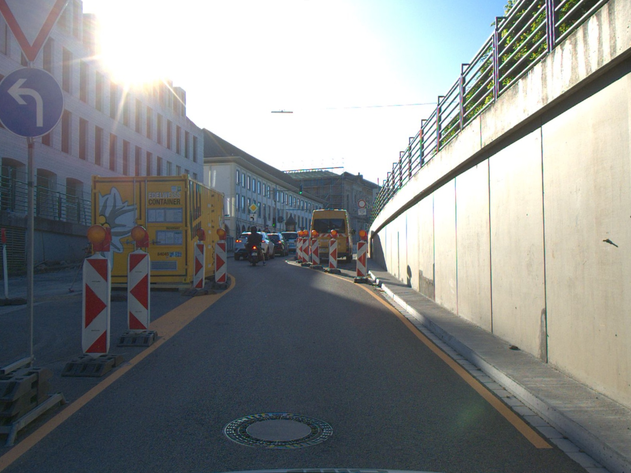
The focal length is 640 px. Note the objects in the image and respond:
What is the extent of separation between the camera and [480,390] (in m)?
6.36

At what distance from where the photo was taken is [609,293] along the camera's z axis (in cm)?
559

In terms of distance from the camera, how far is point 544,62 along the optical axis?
22.0ft

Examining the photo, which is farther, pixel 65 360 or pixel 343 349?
pixel 343 349

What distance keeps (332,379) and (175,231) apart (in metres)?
10.0

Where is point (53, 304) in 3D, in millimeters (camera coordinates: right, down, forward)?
(-5367, 1338, 12957)

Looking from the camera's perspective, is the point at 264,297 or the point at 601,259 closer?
the point at 601,259

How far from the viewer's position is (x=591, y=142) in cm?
596

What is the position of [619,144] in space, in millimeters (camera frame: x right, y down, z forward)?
(2562, -741, 5413)

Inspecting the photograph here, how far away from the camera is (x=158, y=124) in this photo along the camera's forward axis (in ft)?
187

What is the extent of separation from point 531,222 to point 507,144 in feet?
4.41

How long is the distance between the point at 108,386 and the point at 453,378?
3581mm

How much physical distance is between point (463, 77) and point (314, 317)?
15.6ft

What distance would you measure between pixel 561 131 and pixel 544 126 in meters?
0.48

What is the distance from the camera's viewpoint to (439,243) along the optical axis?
498 inches

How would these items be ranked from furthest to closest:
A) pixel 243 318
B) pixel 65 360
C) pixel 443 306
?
pixel 443 306, pixel 243 318, pixel 65 360

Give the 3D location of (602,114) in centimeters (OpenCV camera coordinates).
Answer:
(255, -103, 570)

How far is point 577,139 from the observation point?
6.23 meters

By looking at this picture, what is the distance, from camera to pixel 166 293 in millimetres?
15475

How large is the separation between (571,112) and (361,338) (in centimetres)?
441

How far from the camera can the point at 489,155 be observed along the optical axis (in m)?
9.13

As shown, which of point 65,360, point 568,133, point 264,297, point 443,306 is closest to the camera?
point 568,133

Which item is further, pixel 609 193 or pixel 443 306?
pixel 443 306
